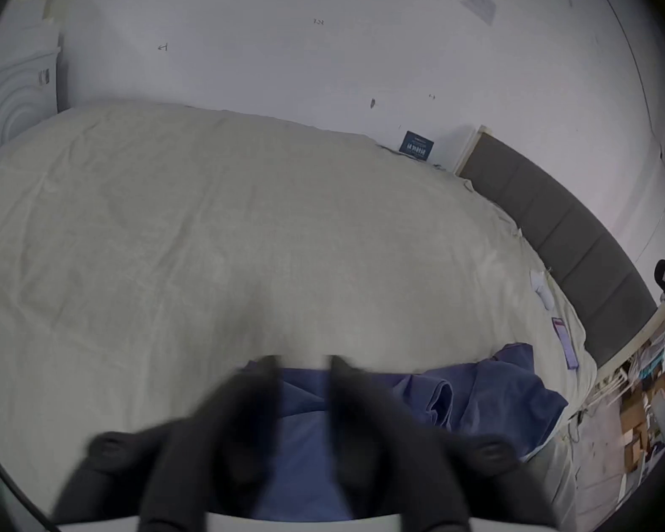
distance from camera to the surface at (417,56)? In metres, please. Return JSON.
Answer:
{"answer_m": 0.761}
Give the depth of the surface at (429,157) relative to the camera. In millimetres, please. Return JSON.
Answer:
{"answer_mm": 1147}
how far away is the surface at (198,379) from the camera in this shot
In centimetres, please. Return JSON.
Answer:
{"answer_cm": 17.2}
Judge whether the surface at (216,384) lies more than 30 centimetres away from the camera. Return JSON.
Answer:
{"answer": false}
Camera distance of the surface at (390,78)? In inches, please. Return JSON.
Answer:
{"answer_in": 32.9}
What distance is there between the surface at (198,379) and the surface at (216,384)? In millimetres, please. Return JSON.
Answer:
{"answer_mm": 17}
